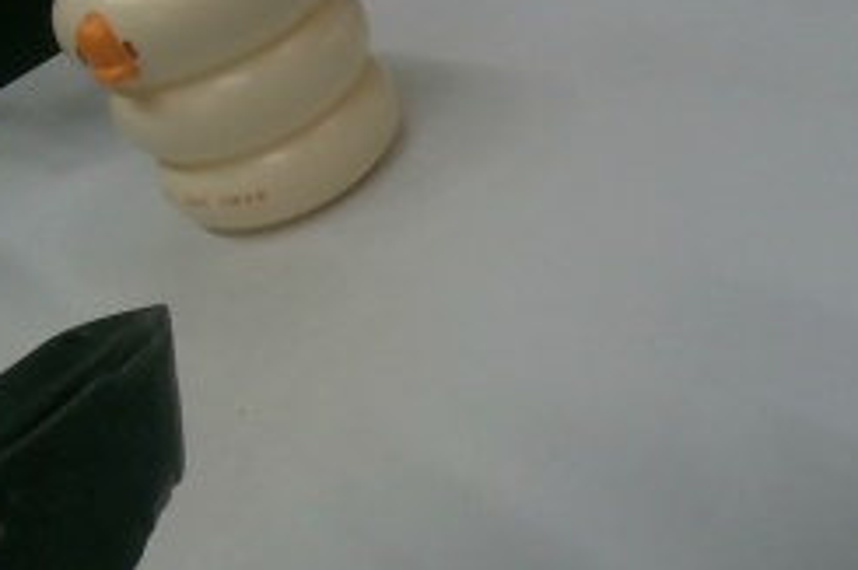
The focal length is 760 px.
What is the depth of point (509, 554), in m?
0.168
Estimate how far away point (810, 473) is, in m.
0.161
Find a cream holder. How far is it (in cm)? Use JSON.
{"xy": [208, 19], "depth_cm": 23.5}
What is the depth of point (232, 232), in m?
0.303
